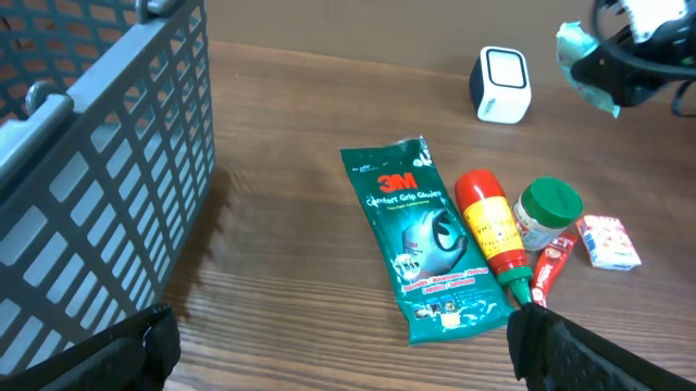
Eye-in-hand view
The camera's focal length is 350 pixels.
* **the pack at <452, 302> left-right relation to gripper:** right
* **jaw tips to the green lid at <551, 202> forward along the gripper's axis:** 31 cm
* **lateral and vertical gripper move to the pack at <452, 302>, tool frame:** right 11 cm and down 21 cm
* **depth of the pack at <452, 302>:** 39 cm
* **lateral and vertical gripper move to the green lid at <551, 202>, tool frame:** right 24 cm and down 12 cm
